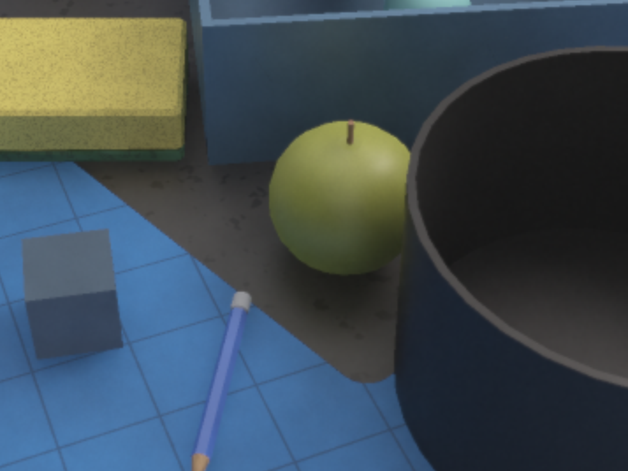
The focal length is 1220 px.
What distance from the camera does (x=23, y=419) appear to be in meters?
0.45

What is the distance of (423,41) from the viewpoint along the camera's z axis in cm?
51.8

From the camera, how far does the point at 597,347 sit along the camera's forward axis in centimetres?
47.3

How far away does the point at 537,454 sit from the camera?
38.1 cm

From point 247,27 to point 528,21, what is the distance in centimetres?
12.1

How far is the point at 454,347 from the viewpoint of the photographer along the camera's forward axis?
383 millimetres

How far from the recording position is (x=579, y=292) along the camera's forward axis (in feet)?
1.62

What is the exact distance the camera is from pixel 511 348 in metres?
0.36

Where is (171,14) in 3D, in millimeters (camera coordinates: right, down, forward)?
(-74, -115, 634)

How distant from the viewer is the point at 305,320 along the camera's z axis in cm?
48.4

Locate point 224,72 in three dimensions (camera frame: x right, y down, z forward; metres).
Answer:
(-0.038, -0.069, 0.515)

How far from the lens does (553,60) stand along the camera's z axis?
0.46 meters

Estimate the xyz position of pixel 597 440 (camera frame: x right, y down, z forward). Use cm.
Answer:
(8.5, 6.1, 36.3)
